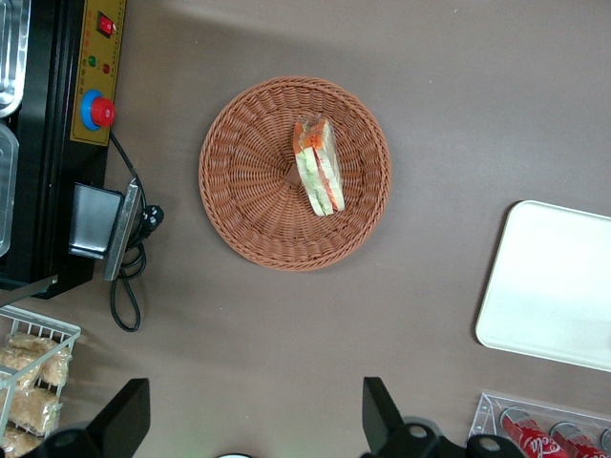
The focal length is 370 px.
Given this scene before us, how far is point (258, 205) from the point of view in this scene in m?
0.60

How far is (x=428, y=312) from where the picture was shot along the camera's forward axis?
2.115 ft

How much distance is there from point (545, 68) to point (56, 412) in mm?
993

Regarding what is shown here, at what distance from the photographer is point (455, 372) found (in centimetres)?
65.9

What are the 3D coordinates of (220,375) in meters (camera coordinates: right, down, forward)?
(-0.158, 0.254, 0.661)

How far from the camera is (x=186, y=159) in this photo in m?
0.61

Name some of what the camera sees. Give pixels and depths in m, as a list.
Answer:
- sandwich (317, 167): 0.501 m
- basket (240, 191): 0.602 m

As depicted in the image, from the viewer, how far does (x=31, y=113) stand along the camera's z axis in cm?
46.7

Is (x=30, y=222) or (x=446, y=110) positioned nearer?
(x=30, y=222)

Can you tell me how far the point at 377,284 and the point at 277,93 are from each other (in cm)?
35.1

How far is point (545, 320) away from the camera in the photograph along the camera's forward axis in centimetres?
64.3

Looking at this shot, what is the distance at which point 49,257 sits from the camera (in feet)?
1.67

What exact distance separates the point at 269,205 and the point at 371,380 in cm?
48.3

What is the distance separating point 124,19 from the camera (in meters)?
0.57

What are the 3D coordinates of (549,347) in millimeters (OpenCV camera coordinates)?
(426, 202, 650)

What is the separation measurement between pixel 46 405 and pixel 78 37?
1.879 feet

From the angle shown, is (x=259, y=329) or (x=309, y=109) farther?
(x=259, y=329)

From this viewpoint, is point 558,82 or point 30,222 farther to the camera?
point 558,82
